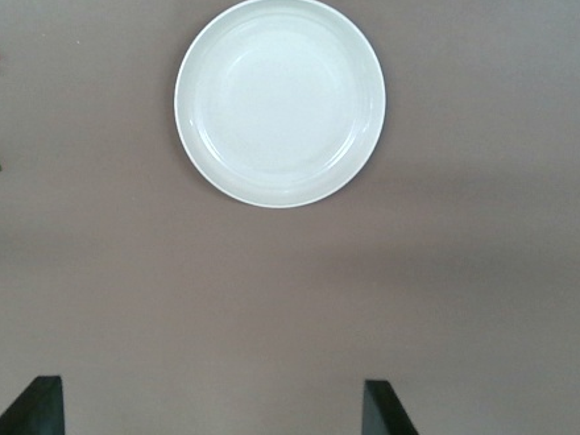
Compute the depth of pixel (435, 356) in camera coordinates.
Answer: 0.600m
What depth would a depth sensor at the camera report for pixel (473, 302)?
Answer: 0.581m
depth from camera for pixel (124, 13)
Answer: 0.463m
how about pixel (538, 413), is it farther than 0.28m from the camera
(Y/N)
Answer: Y
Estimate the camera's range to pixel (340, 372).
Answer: 0.600m
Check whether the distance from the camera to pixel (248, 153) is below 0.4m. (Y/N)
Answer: N
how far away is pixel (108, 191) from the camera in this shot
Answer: 0.516m
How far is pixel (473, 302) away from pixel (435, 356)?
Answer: 0.077m
